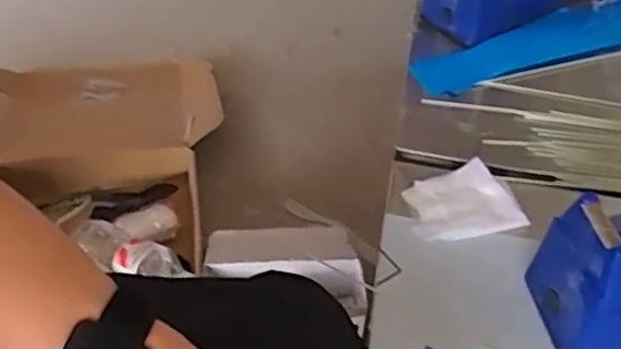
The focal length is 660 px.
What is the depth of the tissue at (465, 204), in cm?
50.1
